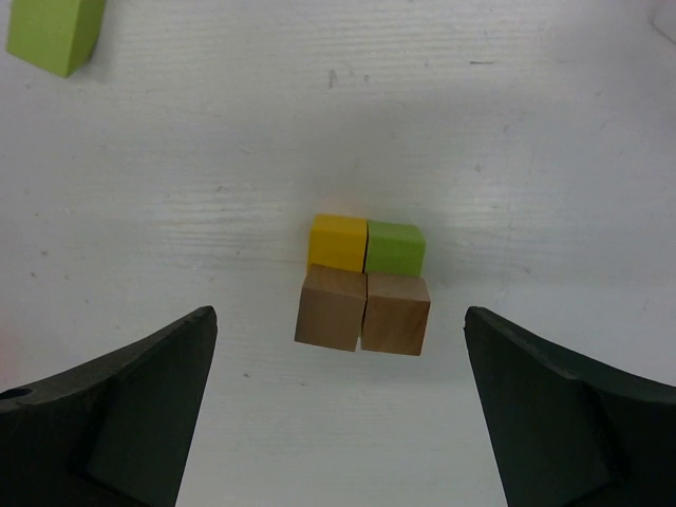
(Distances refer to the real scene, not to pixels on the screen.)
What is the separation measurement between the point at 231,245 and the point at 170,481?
11.4 centimetres

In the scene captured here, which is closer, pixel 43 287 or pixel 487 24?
pixel 487 24

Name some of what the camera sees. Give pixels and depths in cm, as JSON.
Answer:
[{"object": "loose green block", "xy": [55, 33], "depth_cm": 15.8}, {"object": "white table", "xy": [528, 148], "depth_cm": 18.0}]

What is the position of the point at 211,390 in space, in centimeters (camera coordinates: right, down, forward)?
(-7.6, 7.3, 23.3)

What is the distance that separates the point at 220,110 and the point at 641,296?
0.217 m

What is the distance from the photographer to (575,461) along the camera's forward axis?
0.079 m

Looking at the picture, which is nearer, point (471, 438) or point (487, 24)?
point (487, 24)

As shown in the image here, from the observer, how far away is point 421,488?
0.251 metres

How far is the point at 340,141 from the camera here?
18.3cm

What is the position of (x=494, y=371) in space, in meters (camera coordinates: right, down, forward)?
(0.043, 0.032, 0.120)

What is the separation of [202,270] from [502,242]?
0.147 meters

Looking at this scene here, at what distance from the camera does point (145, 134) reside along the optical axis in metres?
0.186

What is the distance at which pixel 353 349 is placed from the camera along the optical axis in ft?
0.540

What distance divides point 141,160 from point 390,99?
11.6 cm

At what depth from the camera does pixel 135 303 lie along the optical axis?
0.710 ft

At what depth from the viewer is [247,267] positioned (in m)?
0.206

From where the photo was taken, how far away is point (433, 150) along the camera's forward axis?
183mm

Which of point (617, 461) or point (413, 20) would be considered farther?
point (413, 20)
